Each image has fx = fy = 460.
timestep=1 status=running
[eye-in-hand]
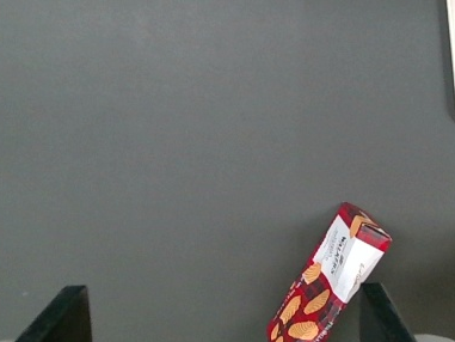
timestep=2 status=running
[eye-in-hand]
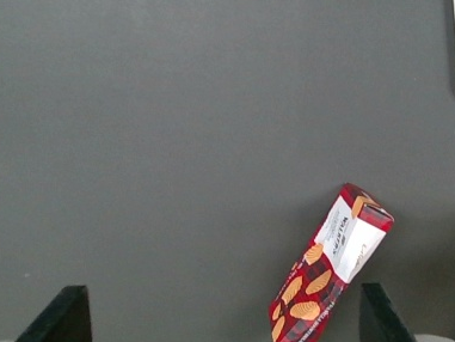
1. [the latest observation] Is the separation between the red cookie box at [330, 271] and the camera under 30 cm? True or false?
false
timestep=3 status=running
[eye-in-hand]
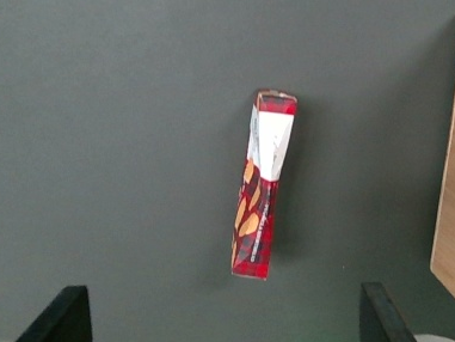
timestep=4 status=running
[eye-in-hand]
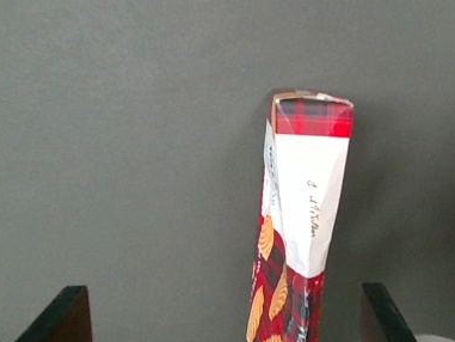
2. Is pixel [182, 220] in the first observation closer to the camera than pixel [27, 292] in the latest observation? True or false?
false
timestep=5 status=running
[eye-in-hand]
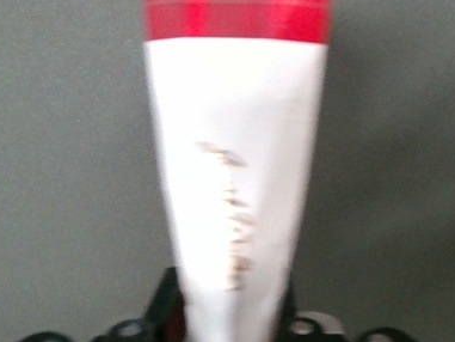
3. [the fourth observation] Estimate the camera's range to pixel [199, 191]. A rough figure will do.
~36 cm
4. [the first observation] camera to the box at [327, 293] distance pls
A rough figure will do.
~57 cm
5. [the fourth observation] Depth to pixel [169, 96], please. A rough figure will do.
~35 cm
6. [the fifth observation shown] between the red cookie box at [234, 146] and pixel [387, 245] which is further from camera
pixel [387, 245]
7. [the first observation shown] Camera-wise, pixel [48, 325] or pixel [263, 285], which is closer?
pixel [48, 325]
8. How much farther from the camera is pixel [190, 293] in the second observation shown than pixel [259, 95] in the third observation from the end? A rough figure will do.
18 cm
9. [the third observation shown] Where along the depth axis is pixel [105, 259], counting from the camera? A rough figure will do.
~66 cm
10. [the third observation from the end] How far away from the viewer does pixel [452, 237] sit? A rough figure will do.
~56 cm
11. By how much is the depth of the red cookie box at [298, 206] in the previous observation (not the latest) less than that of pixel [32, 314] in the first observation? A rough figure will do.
45 cm
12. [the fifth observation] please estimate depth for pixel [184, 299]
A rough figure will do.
~15 cm
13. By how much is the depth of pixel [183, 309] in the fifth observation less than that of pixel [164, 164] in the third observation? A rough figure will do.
47 cm
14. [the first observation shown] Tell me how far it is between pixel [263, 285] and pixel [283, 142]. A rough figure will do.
~20 cm
